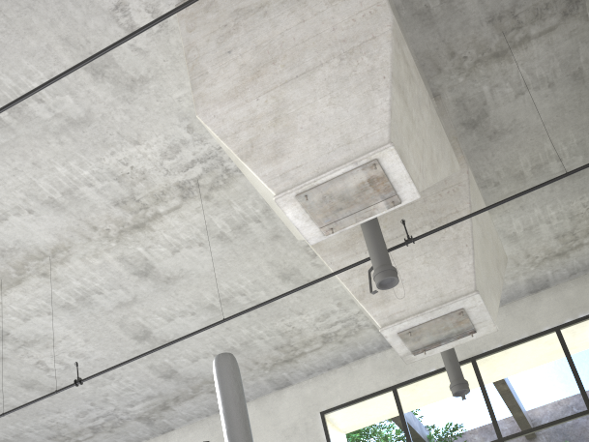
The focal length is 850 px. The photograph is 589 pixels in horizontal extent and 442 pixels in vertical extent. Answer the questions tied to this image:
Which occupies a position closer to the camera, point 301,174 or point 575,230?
point 301,174

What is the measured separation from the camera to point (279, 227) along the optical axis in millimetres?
12178

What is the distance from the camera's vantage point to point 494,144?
11.7 metres

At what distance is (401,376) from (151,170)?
6.90m

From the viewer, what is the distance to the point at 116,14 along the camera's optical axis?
8.86 meters

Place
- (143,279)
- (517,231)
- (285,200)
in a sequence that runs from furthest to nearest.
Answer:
(517,231) > (143,279) > (285,200)

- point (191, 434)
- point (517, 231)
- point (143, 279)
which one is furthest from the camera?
point (191, 434)

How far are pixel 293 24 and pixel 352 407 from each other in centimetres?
2263

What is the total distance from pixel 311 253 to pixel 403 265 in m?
3.27

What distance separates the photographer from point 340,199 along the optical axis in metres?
7.26

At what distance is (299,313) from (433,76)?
16.7ft

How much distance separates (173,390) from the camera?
15.4 m

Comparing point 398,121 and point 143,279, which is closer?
point 398,121

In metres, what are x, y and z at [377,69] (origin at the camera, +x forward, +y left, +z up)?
(7.37, -0.68, 1.24)

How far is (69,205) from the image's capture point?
10.9 metres

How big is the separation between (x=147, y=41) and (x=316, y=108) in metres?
2.64

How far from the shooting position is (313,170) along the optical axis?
23.3 ft

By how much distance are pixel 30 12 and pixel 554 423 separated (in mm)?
10155

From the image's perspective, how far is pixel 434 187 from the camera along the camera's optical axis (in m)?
10.1

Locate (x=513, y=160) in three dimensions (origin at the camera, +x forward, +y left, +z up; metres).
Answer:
(12.08, -2.98, 0.80)

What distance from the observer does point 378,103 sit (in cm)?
717

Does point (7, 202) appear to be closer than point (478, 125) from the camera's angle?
Yes

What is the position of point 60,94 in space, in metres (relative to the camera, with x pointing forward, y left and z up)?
(9.48, 2.57, 1.38)
